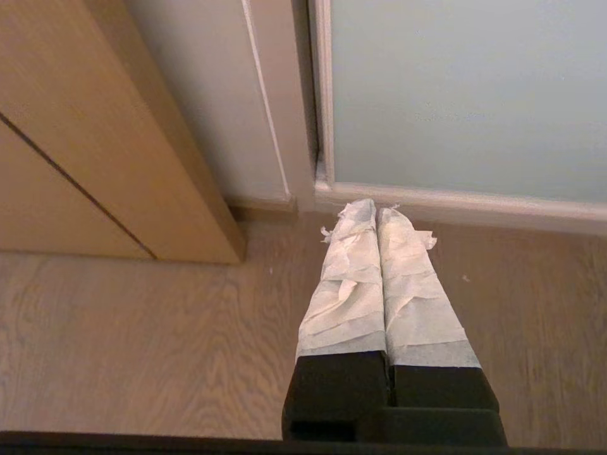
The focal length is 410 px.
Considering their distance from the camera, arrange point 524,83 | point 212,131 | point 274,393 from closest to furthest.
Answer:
point 524,83 → point 212,131 → point 274,393

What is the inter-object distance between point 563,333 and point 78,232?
806 mm

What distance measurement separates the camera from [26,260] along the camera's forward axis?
0.79 metres

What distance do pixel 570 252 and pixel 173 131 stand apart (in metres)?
0.70

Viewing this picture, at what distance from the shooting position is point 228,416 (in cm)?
64.5

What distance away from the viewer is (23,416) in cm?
66.9

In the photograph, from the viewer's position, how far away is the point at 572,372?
63.0 cm

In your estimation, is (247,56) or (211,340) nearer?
(247,56)

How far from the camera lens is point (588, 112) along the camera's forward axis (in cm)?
49.4

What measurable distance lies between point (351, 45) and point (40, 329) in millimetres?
684

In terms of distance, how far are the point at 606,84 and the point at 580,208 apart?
0.969 feet

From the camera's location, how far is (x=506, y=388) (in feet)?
2.06

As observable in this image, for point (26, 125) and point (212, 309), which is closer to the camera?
point (26, 125)

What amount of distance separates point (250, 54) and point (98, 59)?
0.17 m

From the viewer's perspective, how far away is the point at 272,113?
54.9 centimetres

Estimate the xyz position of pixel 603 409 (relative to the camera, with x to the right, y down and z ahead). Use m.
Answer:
(0.471, 0.287, 0.604)

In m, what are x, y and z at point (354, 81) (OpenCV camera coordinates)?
(0.063, -0.180, 0.504)

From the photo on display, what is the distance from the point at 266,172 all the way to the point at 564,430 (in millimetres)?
615

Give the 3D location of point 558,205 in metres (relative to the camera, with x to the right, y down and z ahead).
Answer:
(0.447, -0.039, 0.687)

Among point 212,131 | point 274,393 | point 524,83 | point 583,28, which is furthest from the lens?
point 274,393

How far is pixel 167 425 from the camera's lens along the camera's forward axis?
0.65 meters

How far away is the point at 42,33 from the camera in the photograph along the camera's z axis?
322 mm

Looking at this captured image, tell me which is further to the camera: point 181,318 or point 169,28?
point 181,318
